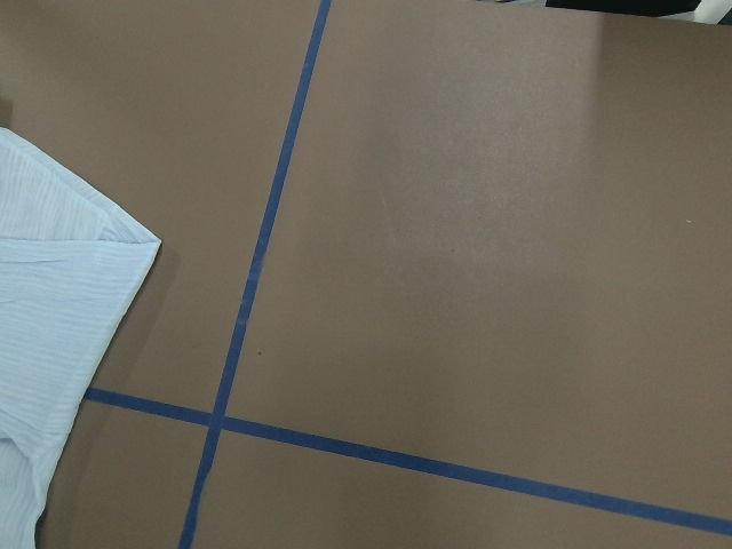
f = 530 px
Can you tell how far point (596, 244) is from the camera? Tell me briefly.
The depth of point (596, 244) is 41.5 cm.
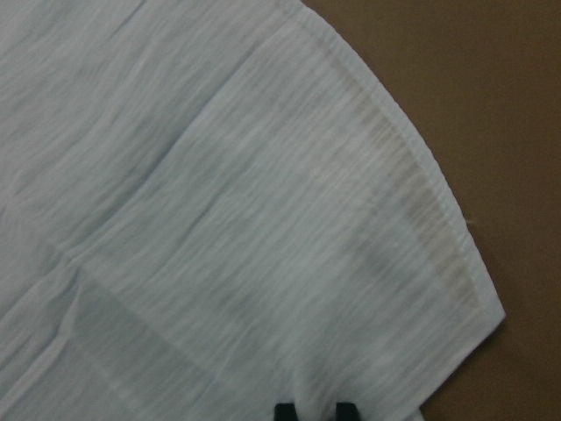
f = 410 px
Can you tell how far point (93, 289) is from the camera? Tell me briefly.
The depth of point (93, 289) is 17.2 cm.
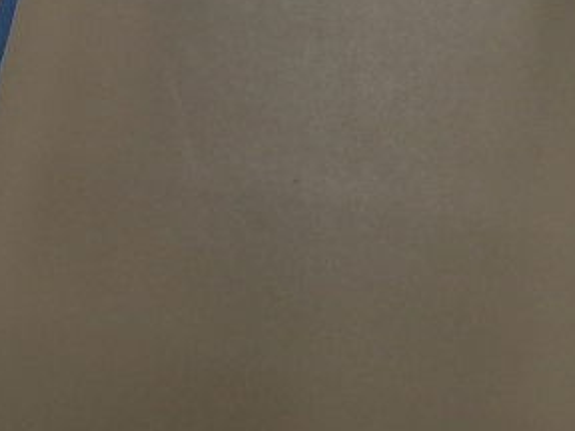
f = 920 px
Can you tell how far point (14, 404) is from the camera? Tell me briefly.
The depth of point (14, 404) is 39.5 cm.
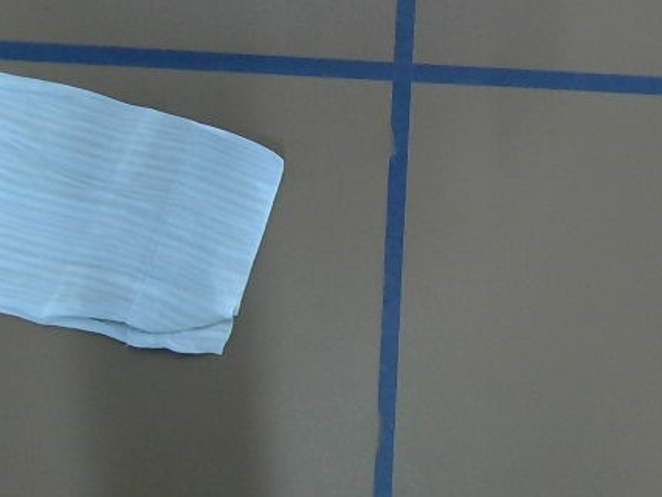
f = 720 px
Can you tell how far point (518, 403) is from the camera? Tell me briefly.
The depth of point (518, 403) is 38.7 cm.
